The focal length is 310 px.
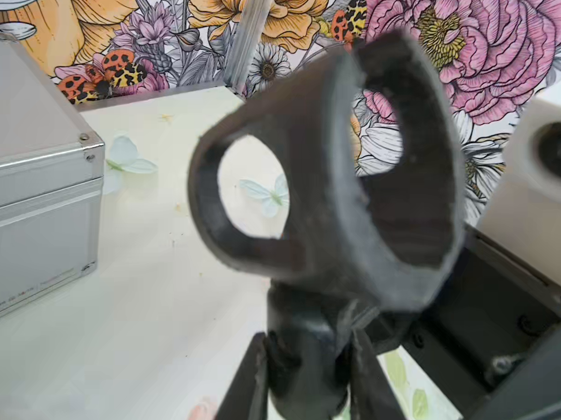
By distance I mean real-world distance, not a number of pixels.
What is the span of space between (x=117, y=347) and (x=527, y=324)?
33.1cm

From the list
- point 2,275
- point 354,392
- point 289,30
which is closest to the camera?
point 354,392

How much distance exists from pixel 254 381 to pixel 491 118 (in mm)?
606

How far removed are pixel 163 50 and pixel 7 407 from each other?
1.726 ft

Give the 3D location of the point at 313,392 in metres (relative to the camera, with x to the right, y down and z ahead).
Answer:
(0.008, 0.041, 0.080)

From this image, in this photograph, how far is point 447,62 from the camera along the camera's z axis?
510mm

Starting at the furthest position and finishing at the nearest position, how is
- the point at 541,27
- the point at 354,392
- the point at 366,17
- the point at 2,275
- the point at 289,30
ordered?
the point at 289,30 > the point at 366,17 > the point at 541,27 > the point at 2,275 > the point at 354,392

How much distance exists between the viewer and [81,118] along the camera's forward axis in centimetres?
26.2

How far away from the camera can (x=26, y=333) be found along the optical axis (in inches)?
12.09

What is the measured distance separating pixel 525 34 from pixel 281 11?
1.547 feet

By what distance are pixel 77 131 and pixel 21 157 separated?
4.2 cm

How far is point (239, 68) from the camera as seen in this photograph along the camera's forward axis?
2.476 feet

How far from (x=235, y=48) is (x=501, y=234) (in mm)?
727

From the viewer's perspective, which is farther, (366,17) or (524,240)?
(366,17)

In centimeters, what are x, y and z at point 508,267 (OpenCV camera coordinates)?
(9.9, 2.3, 12.8)

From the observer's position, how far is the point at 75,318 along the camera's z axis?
0.327 metres

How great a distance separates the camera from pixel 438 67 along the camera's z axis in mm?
521

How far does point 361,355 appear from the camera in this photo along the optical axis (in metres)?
0.078

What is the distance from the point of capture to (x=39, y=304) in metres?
0.322

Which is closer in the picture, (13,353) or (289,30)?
(13,353)

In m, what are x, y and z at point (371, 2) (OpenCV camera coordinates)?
(0.173, -0.370, 0.542)

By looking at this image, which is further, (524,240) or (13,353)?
(13,353)

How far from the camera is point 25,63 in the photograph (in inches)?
11.01
